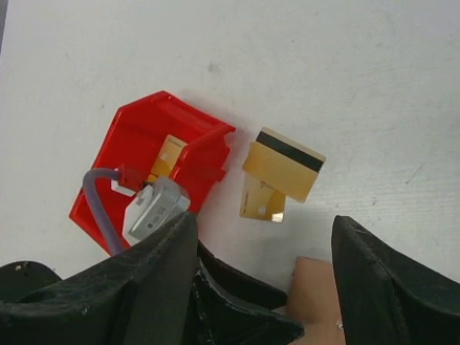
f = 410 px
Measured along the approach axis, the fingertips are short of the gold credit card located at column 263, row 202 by eighteen centimetres.
